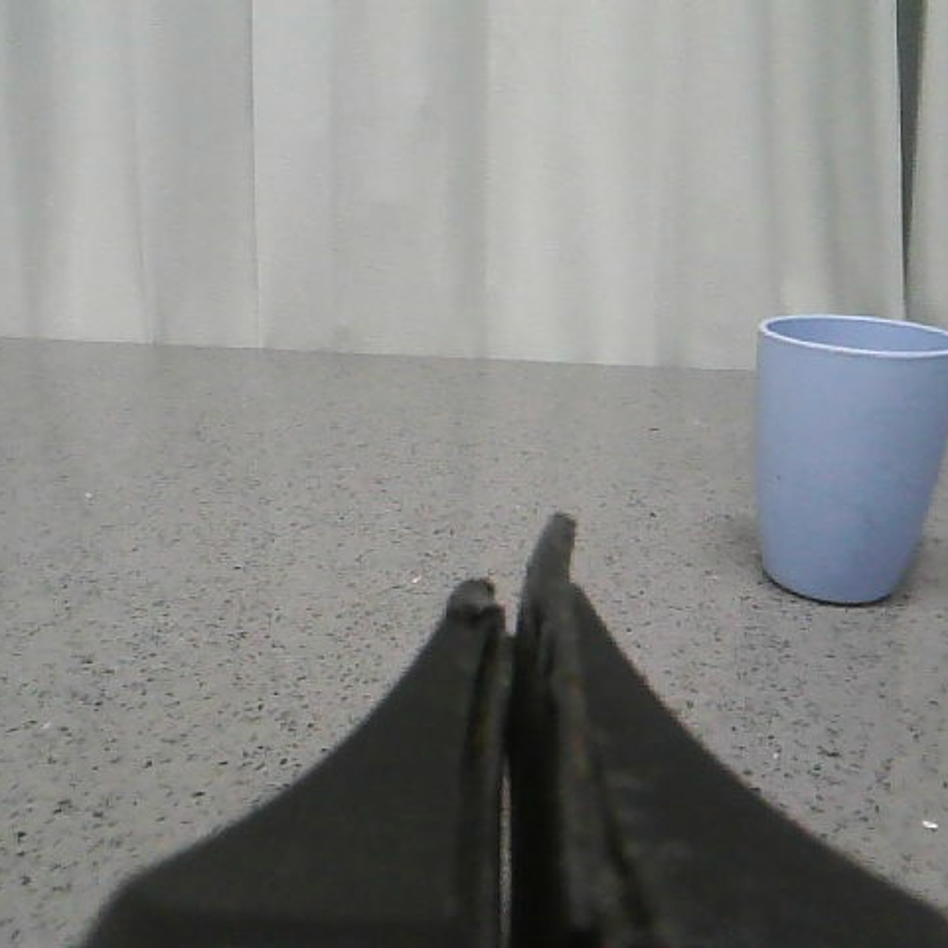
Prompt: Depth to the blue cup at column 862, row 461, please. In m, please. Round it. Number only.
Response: 0.36

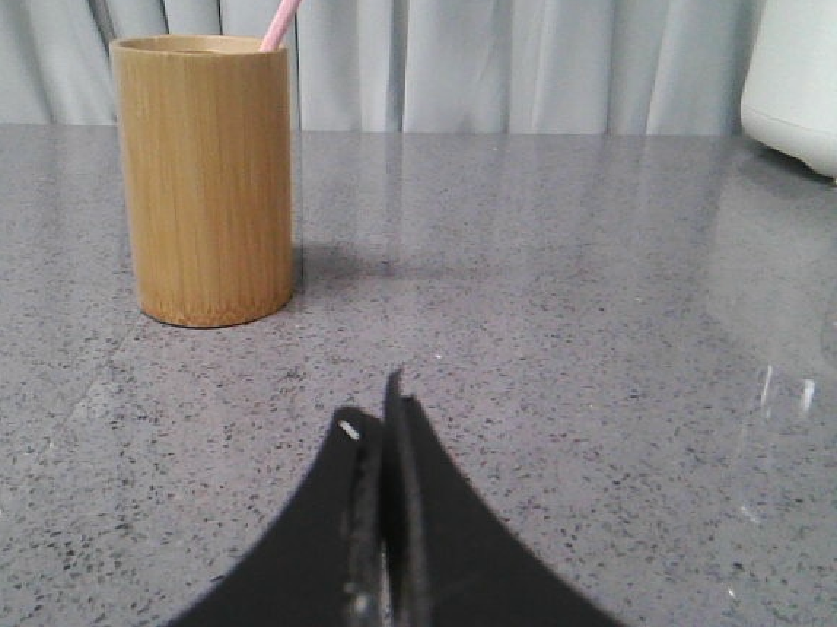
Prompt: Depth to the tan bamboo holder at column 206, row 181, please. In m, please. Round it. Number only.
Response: 0.32

